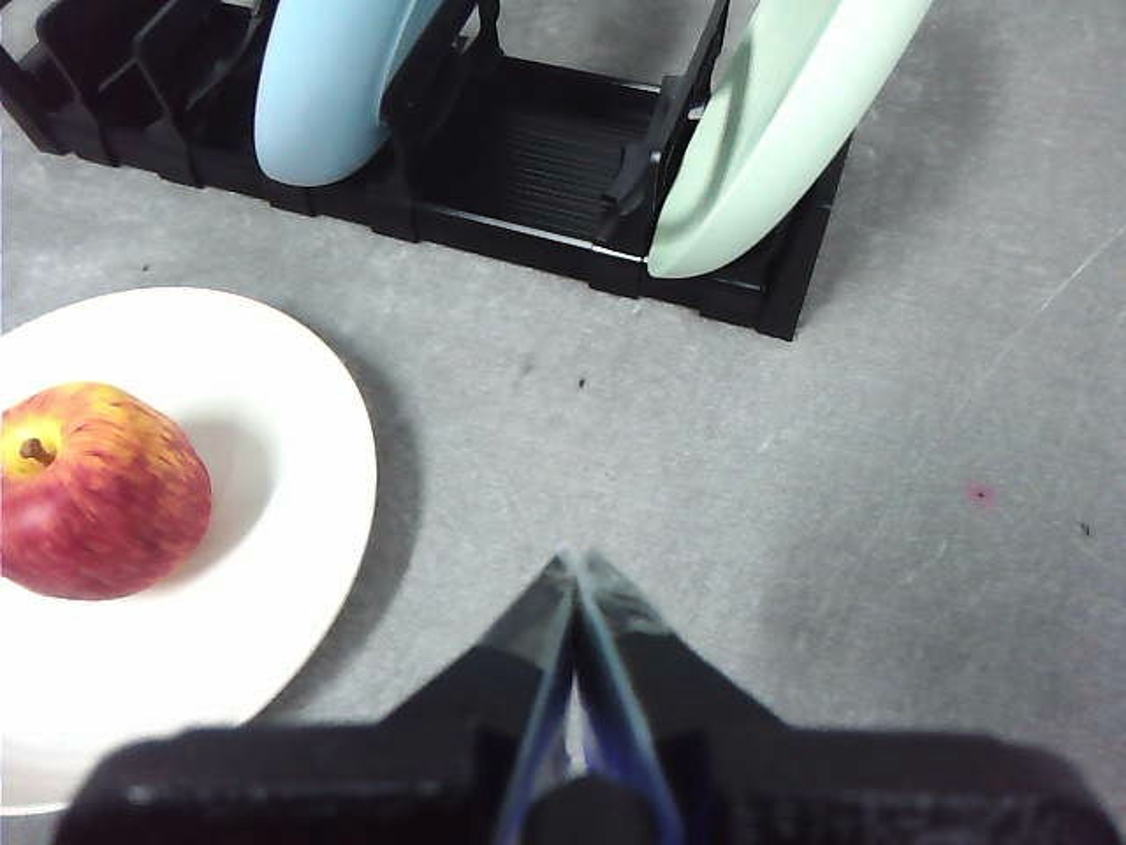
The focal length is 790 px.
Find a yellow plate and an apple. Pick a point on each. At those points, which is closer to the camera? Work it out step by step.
Yellow plate: at (266, 583), depth ≈ 29.1 cm
Apple: at (94, 492), depth ≈ 24.4 cm
Depths: 24.4 < 29.1
Closer to the camera: apple
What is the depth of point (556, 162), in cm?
38.9
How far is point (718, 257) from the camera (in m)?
0.263
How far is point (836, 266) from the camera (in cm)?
35.4
